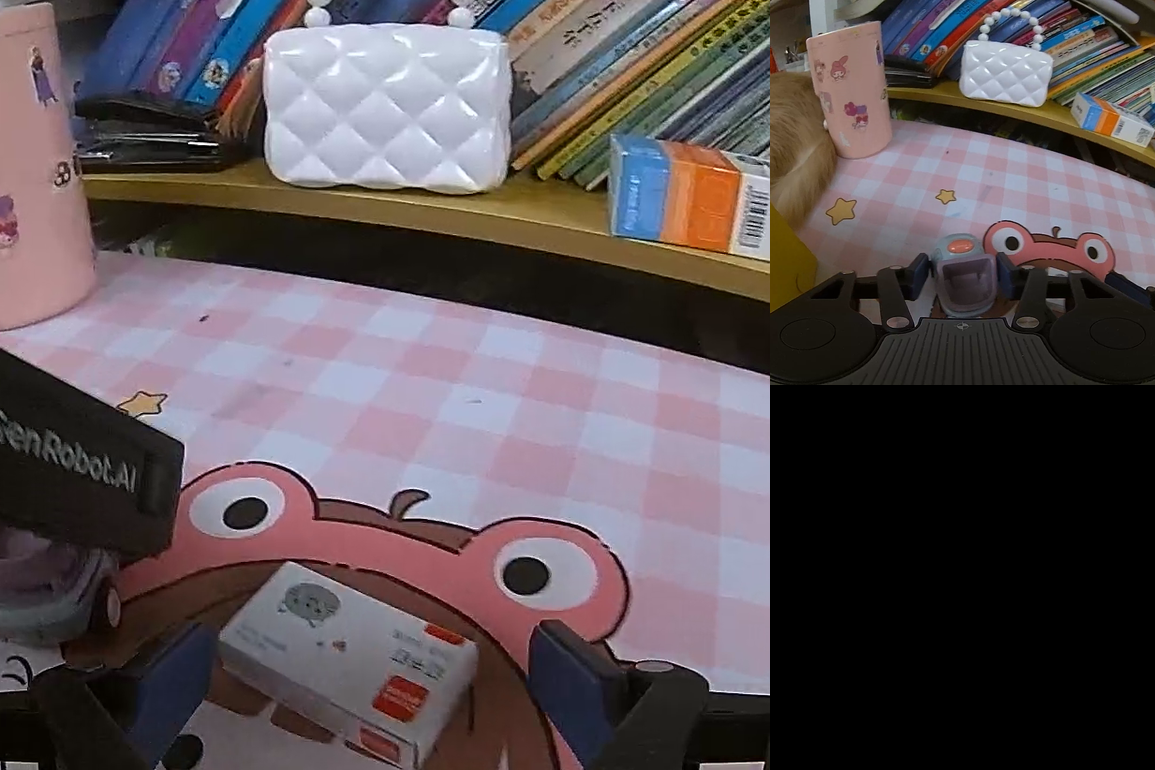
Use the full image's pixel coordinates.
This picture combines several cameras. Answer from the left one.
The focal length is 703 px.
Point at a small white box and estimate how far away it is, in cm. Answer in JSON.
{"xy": [349, 668], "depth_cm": 15.1}
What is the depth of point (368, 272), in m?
0.363
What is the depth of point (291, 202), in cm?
35.4
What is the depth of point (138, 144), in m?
0.402
